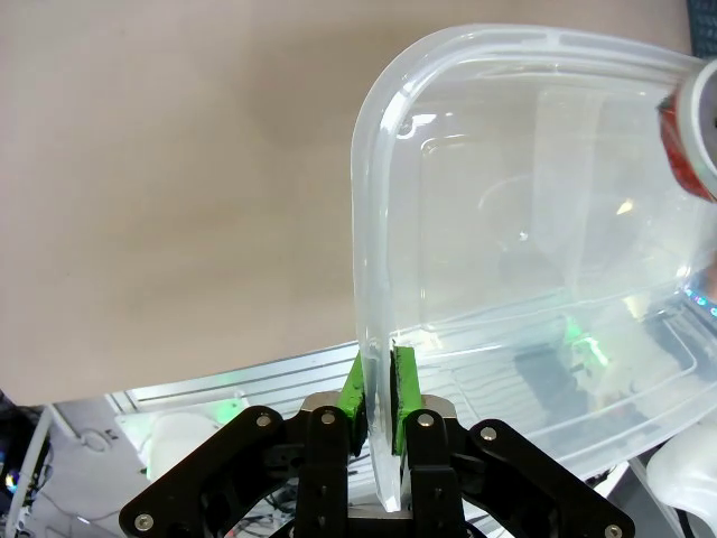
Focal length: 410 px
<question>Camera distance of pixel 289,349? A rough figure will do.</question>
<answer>16 inches</answer>
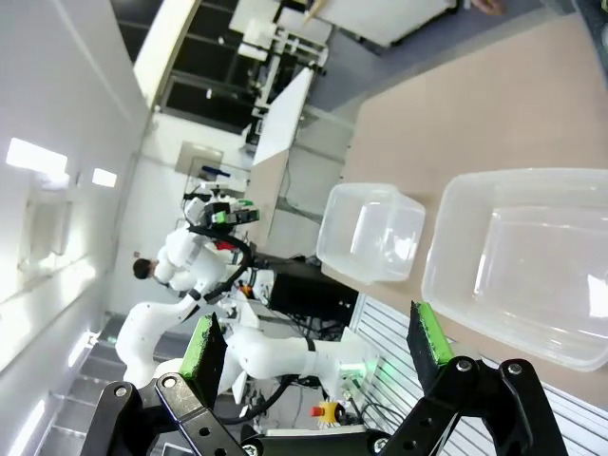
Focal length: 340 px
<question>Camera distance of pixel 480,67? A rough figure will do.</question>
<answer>24 inches</answer>
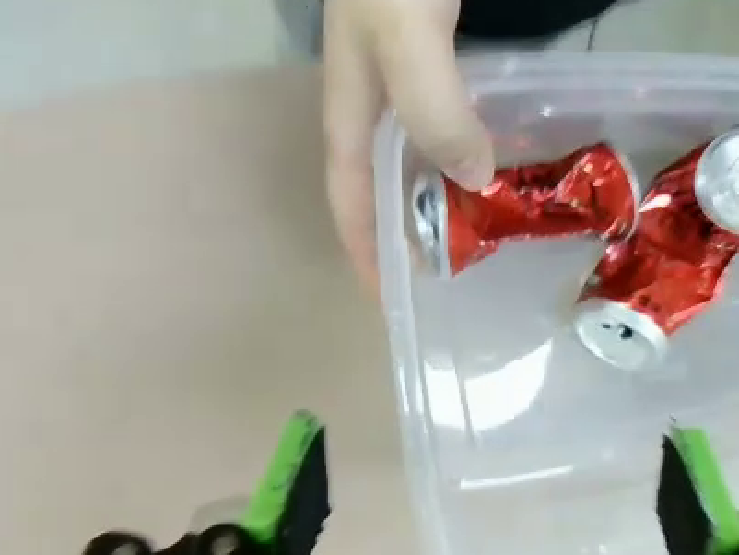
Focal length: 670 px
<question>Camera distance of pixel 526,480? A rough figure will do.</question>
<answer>13 inches</answer>
